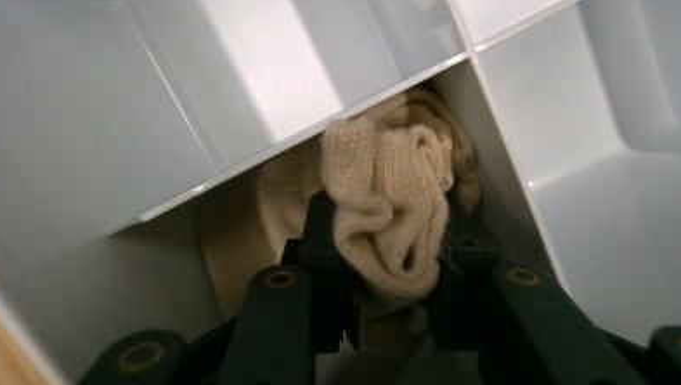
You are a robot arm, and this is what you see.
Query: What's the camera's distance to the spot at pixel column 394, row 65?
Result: Around 12.0 cm.
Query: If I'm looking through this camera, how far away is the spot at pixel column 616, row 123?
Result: 12.6 cm.
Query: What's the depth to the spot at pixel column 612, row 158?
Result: 12.8 cm.
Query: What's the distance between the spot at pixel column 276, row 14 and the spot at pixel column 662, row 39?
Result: ~11.9 cm
